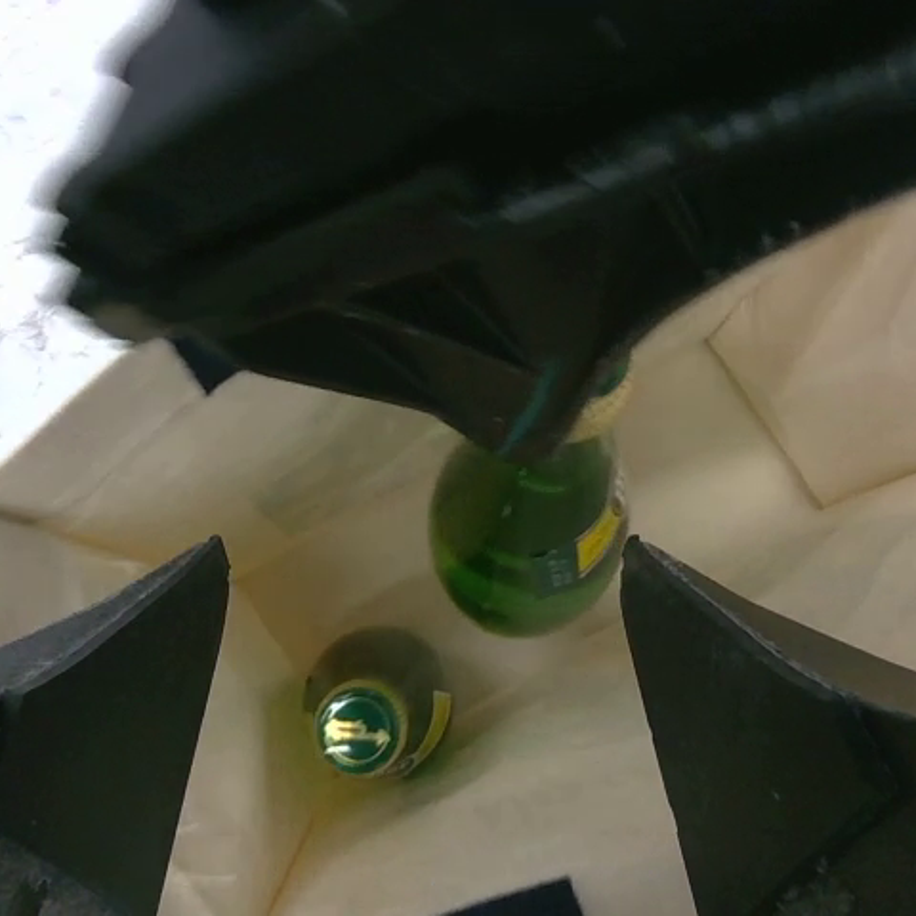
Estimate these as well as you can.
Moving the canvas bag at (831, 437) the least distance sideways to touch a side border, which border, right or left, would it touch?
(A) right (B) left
(A) right
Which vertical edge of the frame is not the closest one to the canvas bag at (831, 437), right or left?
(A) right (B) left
(B) left
